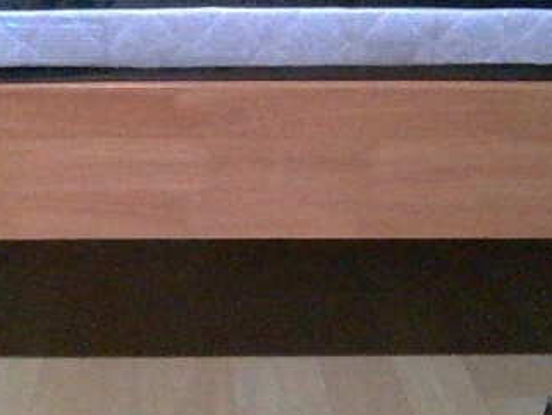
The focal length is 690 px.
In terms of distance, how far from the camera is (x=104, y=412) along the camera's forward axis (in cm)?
85.5

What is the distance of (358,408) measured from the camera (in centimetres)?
89.0

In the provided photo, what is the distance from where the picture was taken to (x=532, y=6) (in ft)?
2.406

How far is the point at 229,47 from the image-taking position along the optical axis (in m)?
0.705

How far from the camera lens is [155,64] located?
2.318 ft

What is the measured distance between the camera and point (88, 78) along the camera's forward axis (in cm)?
68.9

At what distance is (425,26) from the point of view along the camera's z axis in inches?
28.23

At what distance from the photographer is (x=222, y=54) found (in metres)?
0.708
